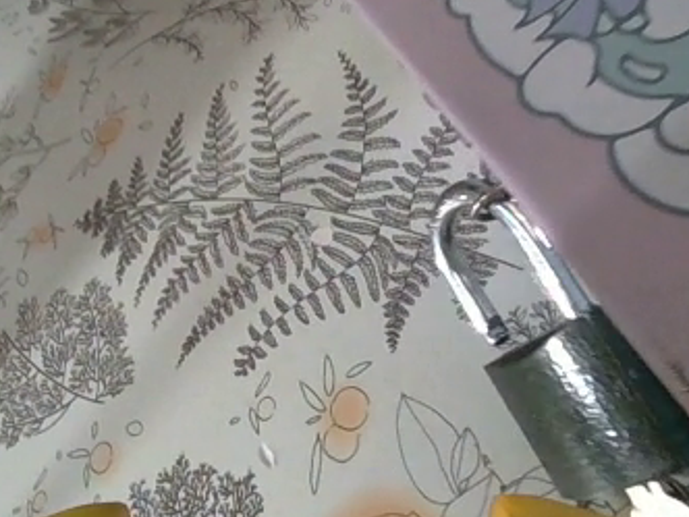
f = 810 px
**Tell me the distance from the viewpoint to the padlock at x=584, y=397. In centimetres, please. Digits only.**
13.5

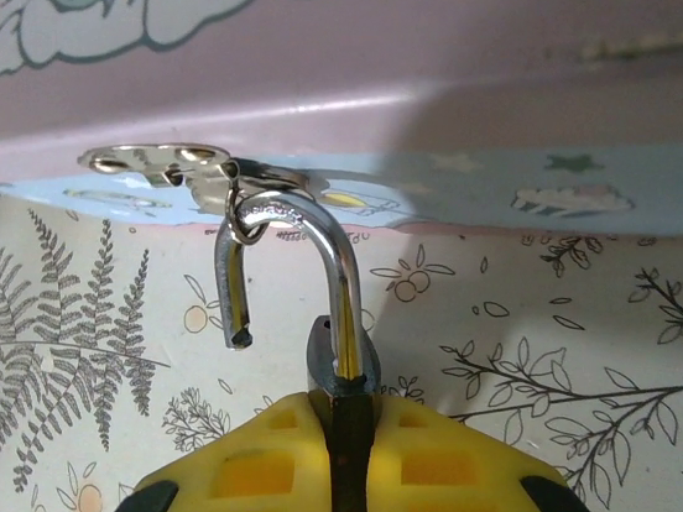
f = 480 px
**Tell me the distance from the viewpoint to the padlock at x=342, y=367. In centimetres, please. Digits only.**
8.1

